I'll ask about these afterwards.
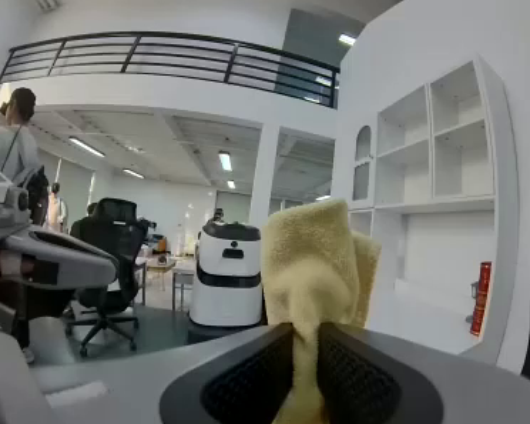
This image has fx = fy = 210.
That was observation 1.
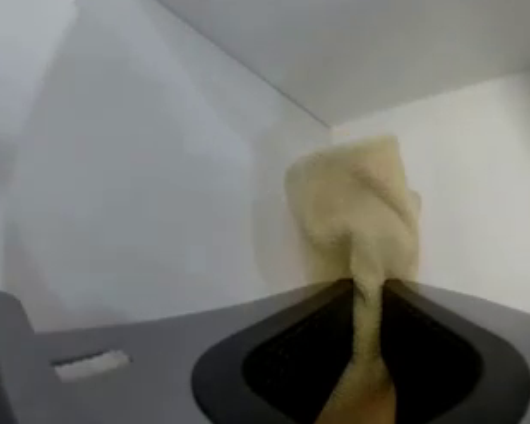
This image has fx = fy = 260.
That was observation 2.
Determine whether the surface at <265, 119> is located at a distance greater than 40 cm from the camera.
no
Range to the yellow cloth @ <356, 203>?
11.1 cm
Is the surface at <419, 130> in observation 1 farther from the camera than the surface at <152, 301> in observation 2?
yes
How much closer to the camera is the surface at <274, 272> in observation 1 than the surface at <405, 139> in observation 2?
10.3 cm
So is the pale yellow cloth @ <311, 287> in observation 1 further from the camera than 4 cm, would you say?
yes
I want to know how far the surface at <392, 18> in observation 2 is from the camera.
11.8 cm
